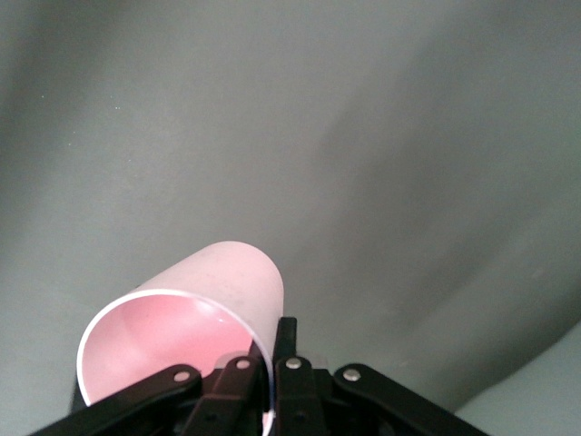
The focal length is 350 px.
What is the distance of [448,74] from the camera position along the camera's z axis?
517 millimetres

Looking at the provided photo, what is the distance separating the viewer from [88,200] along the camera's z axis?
59.7 centimetres

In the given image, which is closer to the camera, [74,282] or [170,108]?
[170,108]

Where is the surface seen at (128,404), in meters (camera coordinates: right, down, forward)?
(-0.047, 0.053, 0.099)

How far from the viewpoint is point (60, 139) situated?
55.2 centimetres

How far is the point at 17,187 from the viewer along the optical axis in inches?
23.02

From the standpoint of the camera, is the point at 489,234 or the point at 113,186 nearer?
the point at 113,186

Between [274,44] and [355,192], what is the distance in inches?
10.27

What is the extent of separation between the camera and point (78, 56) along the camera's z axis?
502mm

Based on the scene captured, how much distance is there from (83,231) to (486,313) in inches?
31.10

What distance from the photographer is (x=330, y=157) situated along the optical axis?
1.871 feet

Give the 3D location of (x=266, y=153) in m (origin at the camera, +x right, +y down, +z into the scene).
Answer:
(-0.043, -0.105, 0.567)

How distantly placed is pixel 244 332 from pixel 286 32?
0.433 metres

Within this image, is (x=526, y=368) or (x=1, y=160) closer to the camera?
(x=1, y=160)

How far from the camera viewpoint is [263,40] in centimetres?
49.6

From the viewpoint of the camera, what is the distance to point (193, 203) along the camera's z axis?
1.973 feet

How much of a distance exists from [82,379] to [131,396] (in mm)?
70
